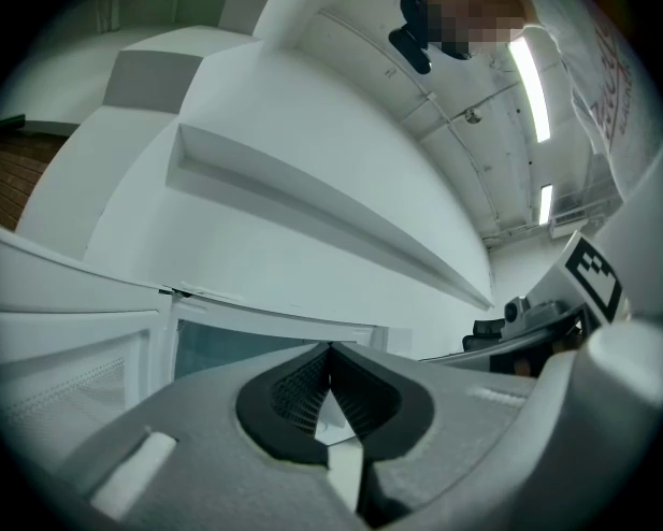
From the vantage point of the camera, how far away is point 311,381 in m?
0.081

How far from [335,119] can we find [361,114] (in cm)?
41.5

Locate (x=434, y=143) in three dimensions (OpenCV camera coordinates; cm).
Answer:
(134.0, -158.0, 159.3)

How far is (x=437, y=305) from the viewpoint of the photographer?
122.7 cm

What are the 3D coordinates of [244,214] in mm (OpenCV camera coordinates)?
(-317, -186, 535)

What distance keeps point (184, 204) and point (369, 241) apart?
2.767 feet

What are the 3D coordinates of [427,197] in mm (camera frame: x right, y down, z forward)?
(794, -566, 1173)

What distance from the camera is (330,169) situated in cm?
59.4

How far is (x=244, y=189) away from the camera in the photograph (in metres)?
0.548

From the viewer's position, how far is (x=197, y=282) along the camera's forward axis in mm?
414

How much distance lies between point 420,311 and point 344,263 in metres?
0.728

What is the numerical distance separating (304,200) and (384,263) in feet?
1.814

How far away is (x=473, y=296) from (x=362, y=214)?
254.7 cm

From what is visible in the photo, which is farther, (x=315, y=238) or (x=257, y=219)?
(x=315, y=238)

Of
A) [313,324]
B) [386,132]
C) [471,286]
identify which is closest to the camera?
[313,324]

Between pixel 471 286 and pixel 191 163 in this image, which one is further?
pixel 471 286

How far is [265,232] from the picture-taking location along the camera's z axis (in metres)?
0.569

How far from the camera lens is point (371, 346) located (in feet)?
0.969

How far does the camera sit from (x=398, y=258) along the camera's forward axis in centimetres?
99.8

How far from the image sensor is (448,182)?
1.961 metres

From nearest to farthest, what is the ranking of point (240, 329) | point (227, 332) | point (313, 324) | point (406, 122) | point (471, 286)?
point (240, 329)
point (313, 324)
point (227, 332)
point (406, 122)
point (471, 286)

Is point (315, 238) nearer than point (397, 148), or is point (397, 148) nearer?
point (315, 238)

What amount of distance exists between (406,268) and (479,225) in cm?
337.9
